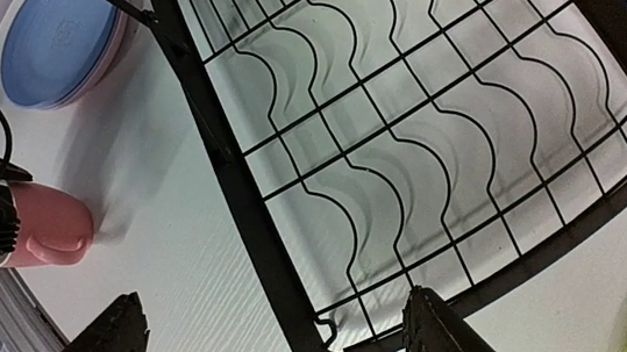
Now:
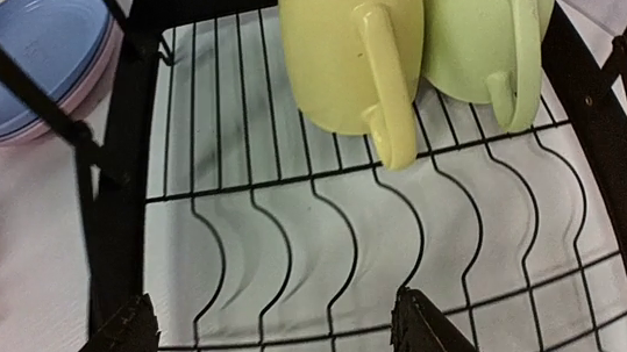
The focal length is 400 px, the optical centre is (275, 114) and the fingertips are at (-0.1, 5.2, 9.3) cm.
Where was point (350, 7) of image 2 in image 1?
out of view
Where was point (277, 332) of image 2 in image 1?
[324, 98]
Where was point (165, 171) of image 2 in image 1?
[208, 40]
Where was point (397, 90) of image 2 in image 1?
out of view
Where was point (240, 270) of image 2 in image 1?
[284, 72]
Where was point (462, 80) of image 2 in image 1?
out of view
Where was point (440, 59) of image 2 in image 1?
out of view
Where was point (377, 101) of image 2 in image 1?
out of view
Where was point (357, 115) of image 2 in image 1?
out of view
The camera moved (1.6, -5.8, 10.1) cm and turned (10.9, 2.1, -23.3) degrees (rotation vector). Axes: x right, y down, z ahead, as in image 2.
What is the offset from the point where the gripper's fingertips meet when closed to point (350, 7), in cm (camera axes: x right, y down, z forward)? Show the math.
In image 1: out of view, so can't triangulate
Depth by eye ≈ 15.8 cm
Right of the camera ≈ 3.1 cm
Down from the camera ≈ -4.4 cm
From the fingertips = (right, down, depth) − fingertips = (3.1, -4.4, 15.8) − (-0.1, 5.2, 9.3) = (3.2, -9.6, 6.5) cm
Is that point where the fingertips would close? no
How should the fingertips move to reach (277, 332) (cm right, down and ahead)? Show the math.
In image 1: (324, 98)
Lens distortion: too large to triangulate
Depth by eye ≈ 18.5 cm
Right of the camera ≈ 0.1 cm
Down from the camera ≈ 11.2 cm
From the fingertips = (right, down, depth) − fingertips = (0.1, 11.2, 18.5) − (-0.1, 5.2, 9.3) = (0.2, 6.0, 9.2) cm
Is that point where the fingertips would close? no
